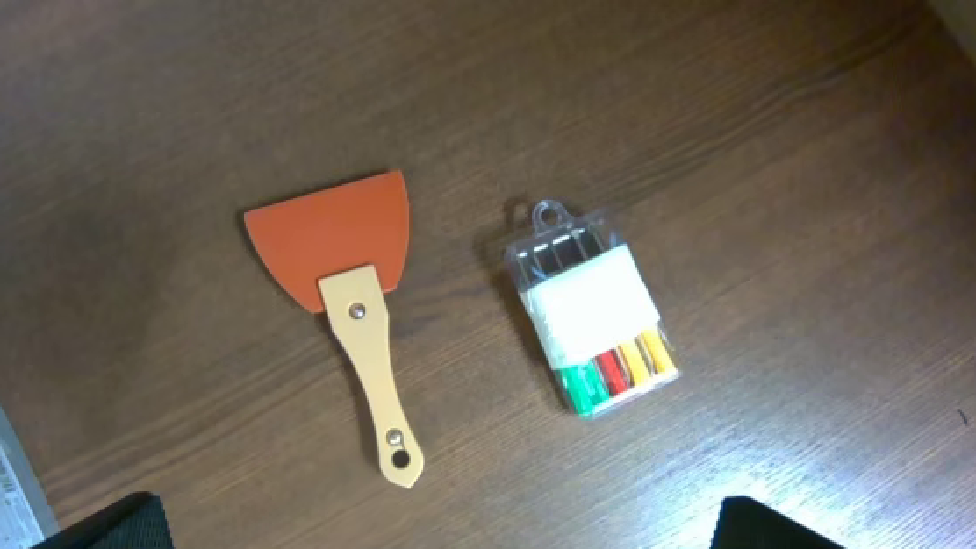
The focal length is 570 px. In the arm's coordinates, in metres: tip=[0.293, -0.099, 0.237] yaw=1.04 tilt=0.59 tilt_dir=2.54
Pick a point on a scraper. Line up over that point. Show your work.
Scraper: pixel (329, 237)
Where the gripper would land: (416, 442)
Offset right in the picture ~ -0.054 m
Offset up in the picture ~ 0.120 m
Picture right, in the arm's axes = (cos(yaw), sin(yaw)) = (cos(1.04), sin(1.04)) = (0.506, 0.862)
Picture up, in the arm's axes = (-sin(yaw), cos(yaw)) = (-0.862, 0.506)
Move = offset right * picture right + offset up * picture up = -0.054 * (0.506, 0.862) + 0.120 * (-0.862, 0.506) = (-0.131, 0.014) m
Goal = tip + move = (0.293, -0.099) + (-0.131, 0.014) = (0.162, -0.085) m
Length of the move = sqrt((-0.131)**2 + 0.014**2) = 0.132 m
Lined up to begin with (within 0.02 m)? 0.132 >= 0.02, so no
